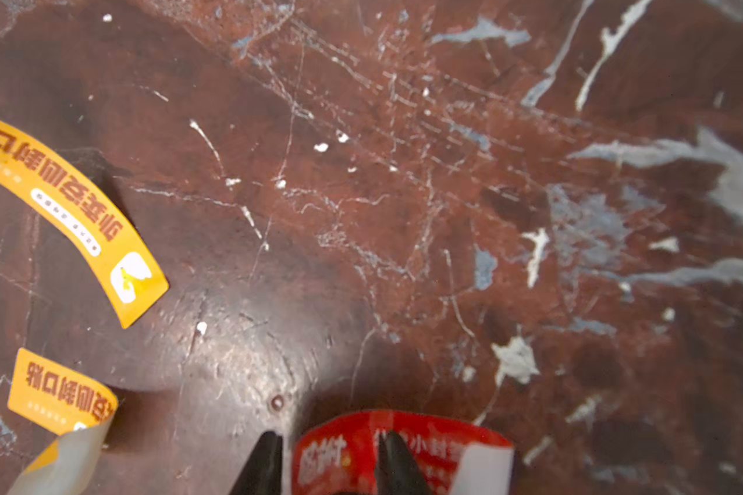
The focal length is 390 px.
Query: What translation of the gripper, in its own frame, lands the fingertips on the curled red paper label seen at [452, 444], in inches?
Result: 1.1 in right; 0.2 in up; 0.1 in back
